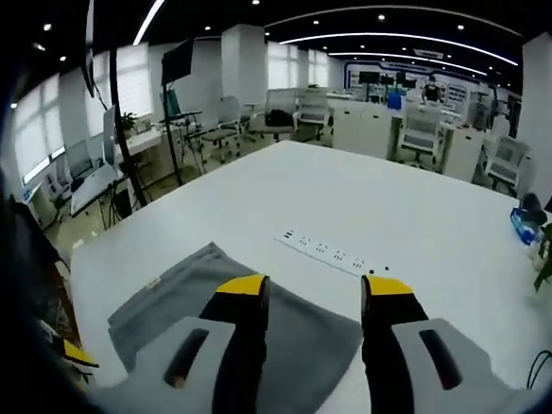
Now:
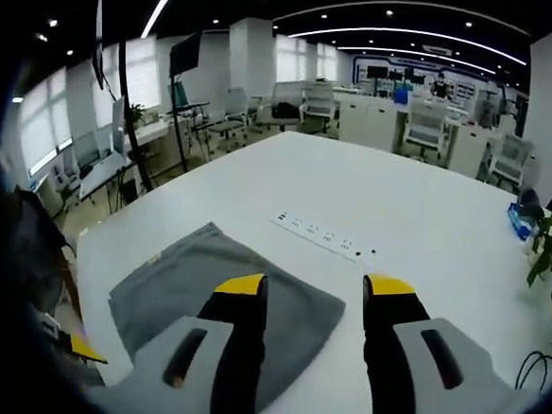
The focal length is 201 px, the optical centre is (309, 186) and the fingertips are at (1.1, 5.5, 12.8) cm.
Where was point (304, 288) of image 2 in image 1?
[320, 314]
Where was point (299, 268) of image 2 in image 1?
[311, 291]
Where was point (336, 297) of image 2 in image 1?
[354, 320]
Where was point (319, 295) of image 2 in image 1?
[336, 319]
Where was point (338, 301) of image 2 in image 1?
[356, 324]
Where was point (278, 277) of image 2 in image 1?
[290, 302]
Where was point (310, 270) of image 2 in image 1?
[323, 293]
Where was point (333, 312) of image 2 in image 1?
[352, 337]
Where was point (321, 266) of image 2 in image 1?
[334, 287]
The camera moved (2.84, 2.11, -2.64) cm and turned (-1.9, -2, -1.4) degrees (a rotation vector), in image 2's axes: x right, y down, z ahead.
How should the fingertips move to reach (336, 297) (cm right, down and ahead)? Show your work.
In image 1: (354, 320)
Lens distortion: too large to triangulate
Depth ≈ 27.8 cm
Right of the camera ≈ 4.3 cm
Down from the camera ≈ 17.3 cm
Offset = (right, down, depth) - fingertips = (4.3, 17.3, 27.8) - (1.1, 5.5, 12.8) = (3.2, 11.8, 15.0) cm
Between the fingers? no
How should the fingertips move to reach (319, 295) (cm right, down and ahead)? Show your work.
In image 1: (336, 319)
Lens distortion: too large to triangulate
Depth ≈ 28.0 cm
Right of the camera ≈ 1.7 cm
Down from the camera ≈ 17.0 cm
Offset = (right, down, depth) - fingertips = (1.7, 17.0, 28.0) - (1.1, 5.5, 12.8) = (0.6, 11.5, 15.2) cm
Between the fingers? no
